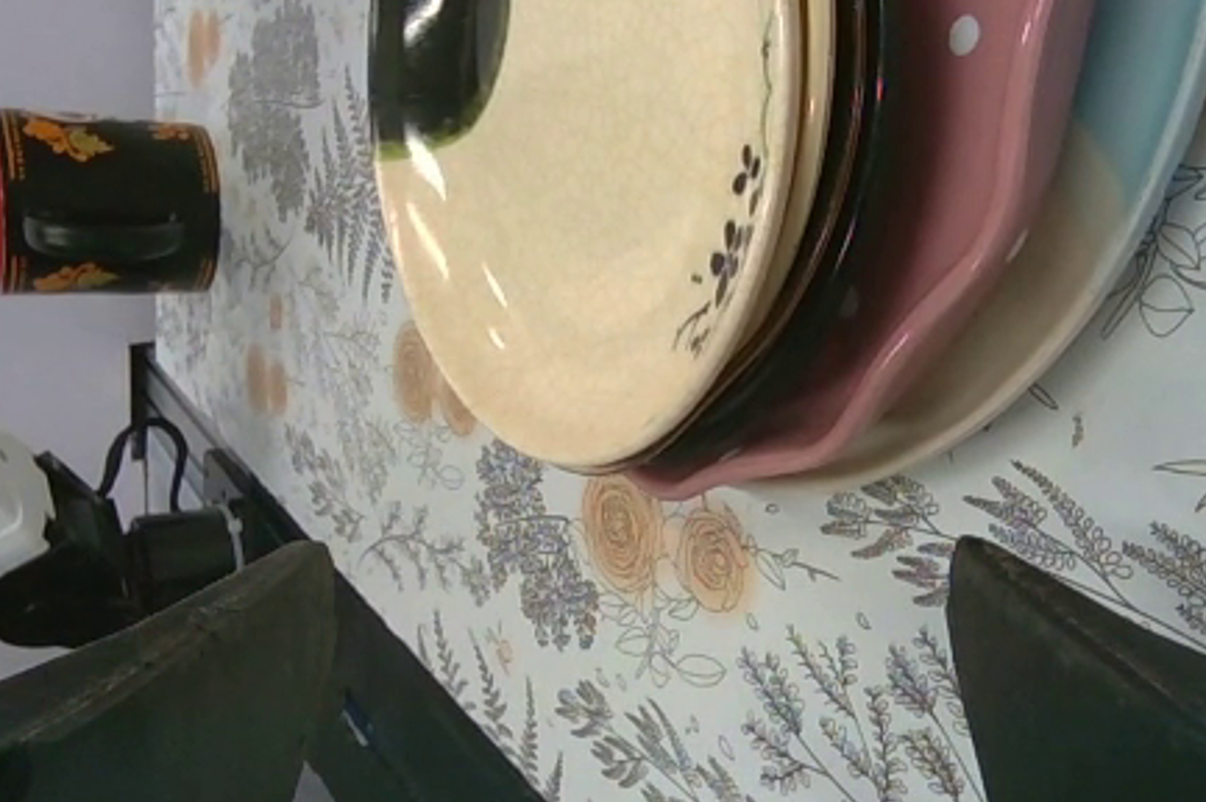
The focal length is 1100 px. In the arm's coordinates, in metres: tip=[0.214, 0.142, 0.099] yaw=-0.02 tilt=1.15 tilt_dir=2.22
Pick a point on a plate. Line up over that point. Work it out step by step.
Plate: pixel (589, 84)
Where the gripper would land: (1035, 509)
Gap right in the image ≈ -0.075 m
Gap up in the image ≈ 0.084 m
Image right, in the arm's axes = (cos(yaw), sin(yaw)) = (cos(-0.02), sin(-0.02)) = (1.000, -0.020)
Image up, in the arm's axes = (-sin(yaw), cos(yaw)) = (0.020, 1.000)
Move = gap right * image right + gap up * image up = -0.075 * (1.000, -0.020) + 0.084 * (0.020, 1.000) = (-0.073, 0.086) m
New position = tip + move = (0.214, 0.142) + (-0.073, 0.086) = (0.141, 0.228) m
Length of the move = sqrt((-0.073)^2 + 0.086^2) = 0.113 m
Lined up before the move (within 0.02 m)? 0.113 >= 0.02, so no
